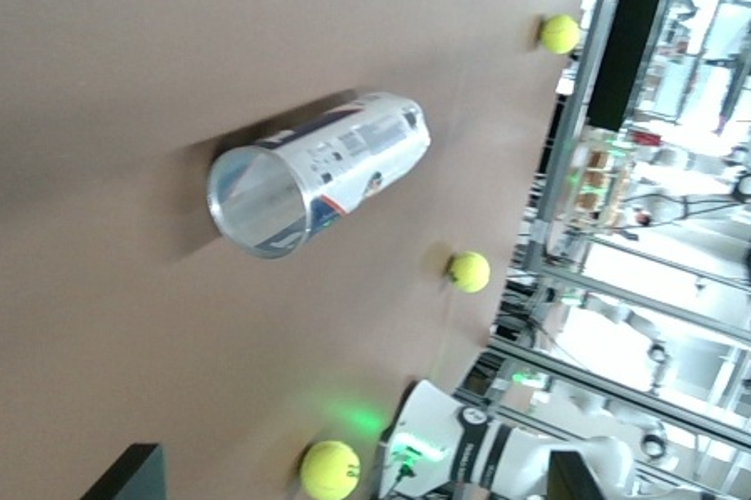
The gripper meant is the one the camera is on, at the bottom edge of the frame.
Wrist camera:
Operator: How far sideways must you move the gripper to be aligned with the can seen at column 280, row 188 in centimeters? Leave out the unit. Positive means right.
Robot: -6.9
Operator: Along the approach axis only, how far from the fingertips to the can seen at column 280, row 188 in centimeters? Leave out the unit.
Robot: 27.7
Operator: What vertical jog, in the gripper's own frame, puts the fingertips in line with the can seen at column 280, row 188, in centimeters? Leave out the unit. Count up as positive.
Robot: 7.4
